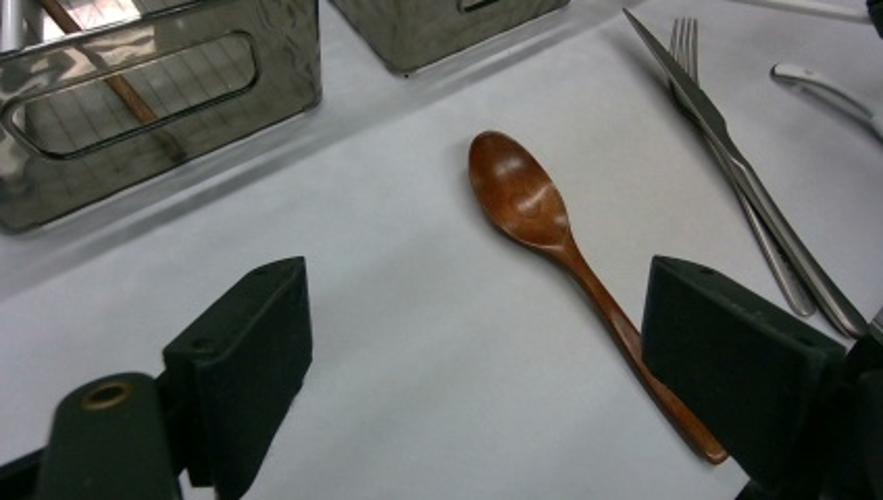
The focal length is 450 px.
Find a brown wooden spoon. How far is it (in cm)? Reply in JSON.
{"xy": [563, 244], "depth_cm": 21.7}
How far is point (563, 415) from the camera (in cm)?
19.6
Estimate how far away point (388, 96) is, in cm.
24.9
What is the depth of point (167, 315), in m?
0.18
